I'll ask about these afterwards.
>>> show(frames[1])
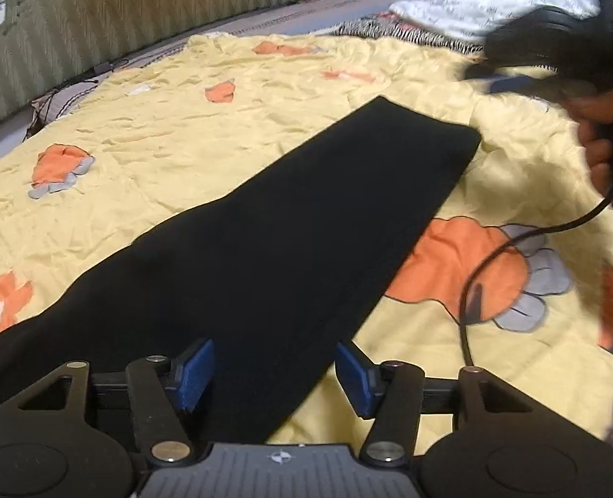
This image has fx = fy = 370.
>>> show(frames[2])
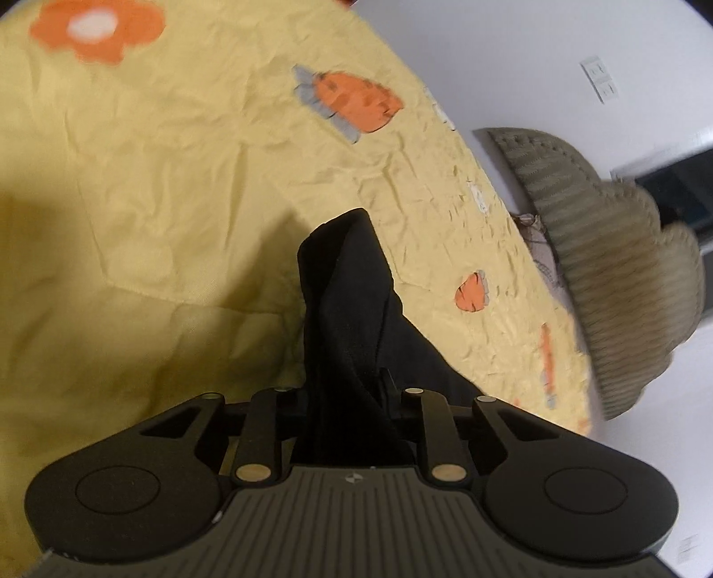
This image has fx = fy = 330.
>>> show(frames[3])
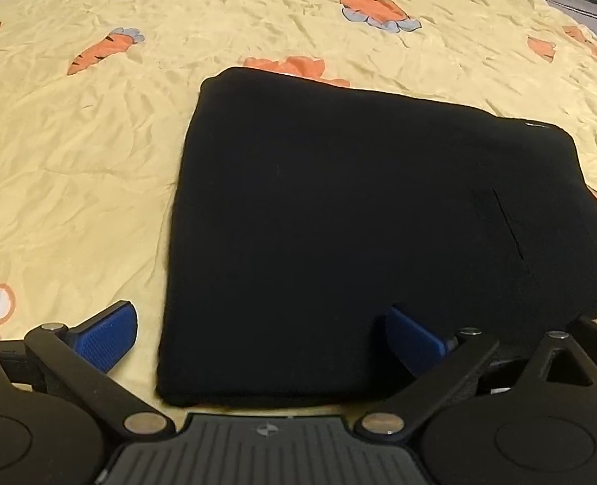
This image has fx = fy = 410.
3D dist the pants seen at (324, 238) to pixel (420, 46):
32 centimeters
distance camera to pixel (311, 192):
20 centimeters
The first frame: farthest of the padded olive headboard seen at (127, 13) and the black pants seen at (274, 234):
the padded olive headboard
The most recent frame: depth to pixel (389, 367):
14 centimeters
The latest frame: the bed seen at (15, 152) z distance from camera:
23 centimeters
